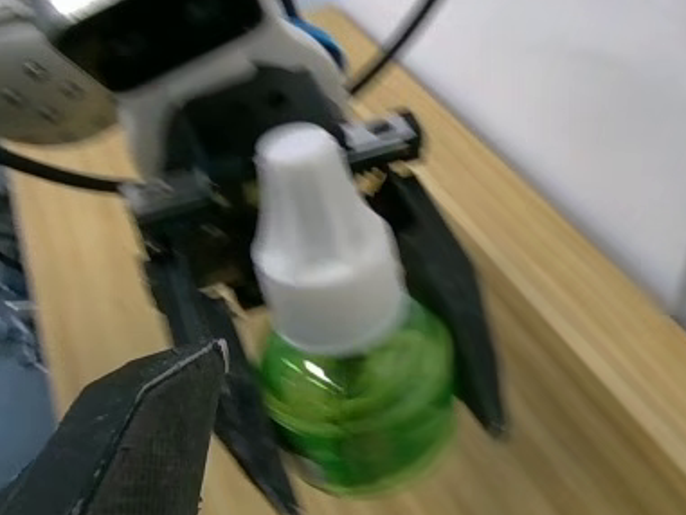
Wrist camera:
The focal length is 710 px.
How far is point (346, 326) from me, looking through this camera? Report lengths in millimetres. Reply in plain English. From where the picture was taken, point (346, 326) is about 135 millimetres away.
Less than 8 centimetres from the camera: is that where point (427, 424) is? no
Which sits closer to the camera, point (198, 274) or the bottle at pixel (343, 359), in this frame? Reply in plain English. Between point (198, 274) and the bottle at pixel (343, 359), the one that comes first in depth is the bottle at pixel (343, 359).
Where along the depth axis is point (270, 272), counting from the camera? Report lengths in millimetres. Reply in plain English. Seen from the camera, point (270, 272) lies at a depth of 134 millimetres.
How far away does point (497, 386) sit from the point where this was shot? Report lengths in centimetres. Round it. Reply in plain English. Point (497, 386) has a depth from the camera of 15 centimetres.
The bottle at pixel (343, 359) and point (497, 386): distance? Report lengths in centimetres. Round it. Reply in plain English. The segment joining the bottle at pixel (343, 359) and point (497, 386) has a length of 4 centimetres.
